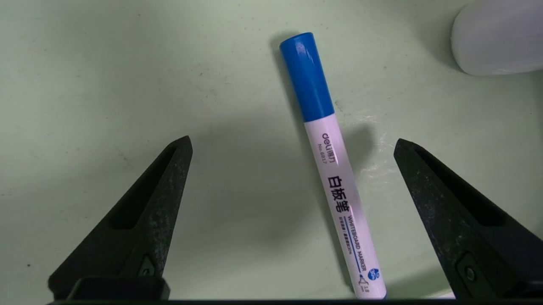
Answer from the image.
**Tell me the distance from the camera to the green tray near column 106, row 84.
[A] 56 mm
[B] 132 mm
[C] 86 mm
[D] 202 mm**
B

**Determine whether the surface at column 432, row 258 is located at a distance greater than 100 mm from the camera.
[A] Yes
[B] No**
A

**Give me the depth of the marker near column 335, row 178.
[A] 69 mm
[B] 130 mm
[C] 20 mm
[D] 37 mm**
B

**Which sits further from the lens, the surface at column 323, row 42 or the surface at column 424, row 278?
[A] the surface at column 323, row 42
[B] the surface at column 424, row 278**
B

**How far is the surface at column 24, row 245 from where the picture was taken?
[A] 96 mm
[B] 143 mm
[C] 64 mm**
B

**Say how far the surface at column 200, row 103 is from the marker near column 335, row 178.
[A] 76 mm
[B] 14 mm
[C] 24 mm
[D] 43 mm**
A

